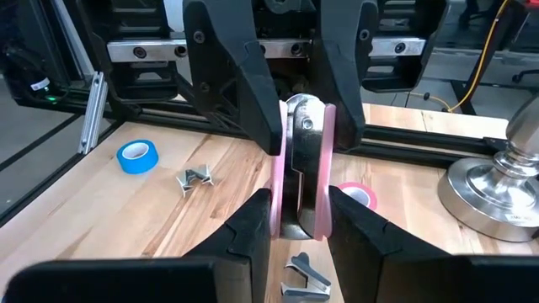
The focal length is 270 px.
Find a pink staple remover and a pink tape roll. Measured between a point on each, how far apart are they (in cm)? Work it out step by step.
Pink staple remover: at (300, 220), depth ≈ 10.4 cm
Pink tape roll: at (362, 194), depth ≈ 40.7 cm
Gap across the image ≈ 12.8 cm
Depth gap = 40.7 - 10.4 = 30.3 cm
Total distance = sqrt(gap across the image^2 + depth gap^2) = sqrt(12.8^2 + 30.3^2) = 32.9 cm
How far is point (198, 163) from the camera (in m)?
0.473
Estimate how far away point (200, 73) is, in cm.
13.3
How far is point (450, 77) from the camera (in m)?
2.636
